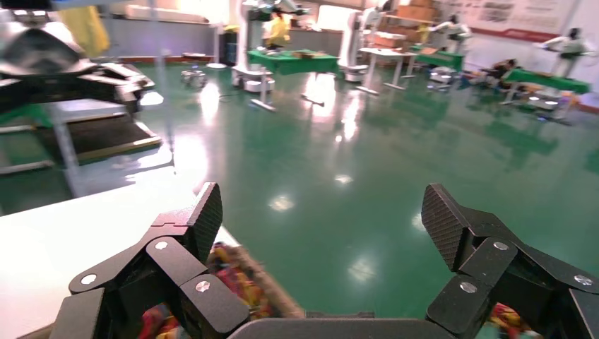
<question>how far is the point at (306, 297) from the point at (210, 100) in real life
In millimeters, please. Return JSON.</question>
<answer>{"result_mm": 3007}</answer>
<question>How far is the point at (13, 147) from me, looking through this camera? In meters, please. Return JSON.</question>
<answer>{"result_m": 2.391}</answer>
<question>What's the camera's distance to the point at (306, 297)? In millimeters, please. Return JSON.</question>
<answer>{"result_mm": 1508}</answer>
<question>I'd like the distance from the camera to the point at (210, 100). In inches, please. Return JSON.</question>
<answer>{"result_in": 151.0}</answer>
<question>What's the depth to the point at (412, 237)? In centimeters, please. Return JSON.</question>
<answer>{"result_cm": 194.0}</answer>
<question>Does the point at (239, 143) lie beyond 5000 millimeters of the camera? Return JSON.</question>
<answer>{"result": false}</answer>
